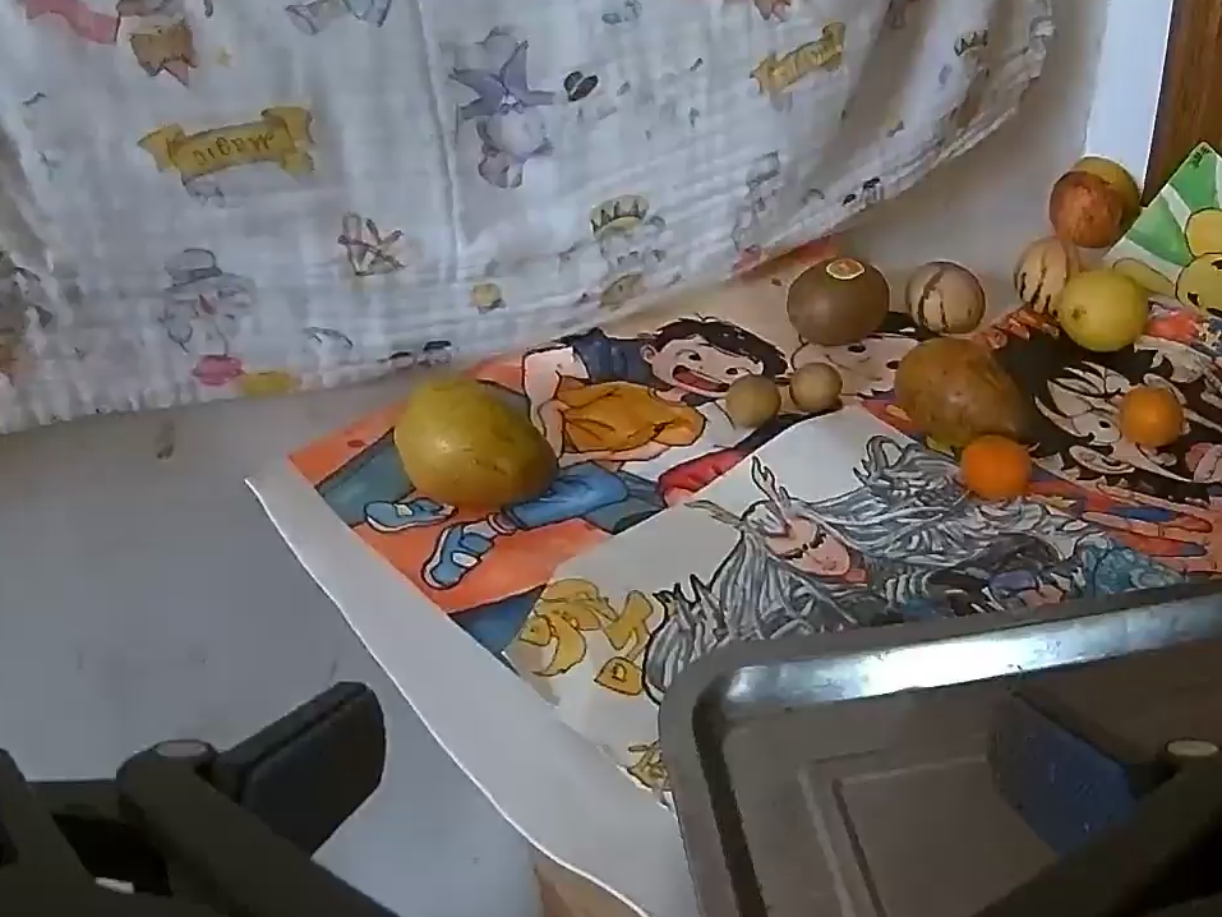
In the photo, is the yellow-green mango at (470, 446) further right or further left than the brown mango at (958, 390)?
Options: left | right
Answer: left
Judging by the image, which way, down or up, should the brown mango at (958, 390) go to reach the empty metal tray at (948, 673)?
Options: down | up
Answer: down
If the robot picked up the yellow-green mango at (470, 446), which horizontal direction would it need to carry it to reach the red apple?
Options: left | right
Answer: right
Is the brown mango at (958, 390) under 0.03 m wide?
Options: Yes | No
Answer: No
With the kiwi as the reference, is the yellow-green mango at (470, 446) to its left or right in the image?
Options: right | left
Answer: left
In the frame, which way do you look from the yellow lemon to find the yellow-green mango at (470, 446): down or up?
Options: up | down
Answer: down
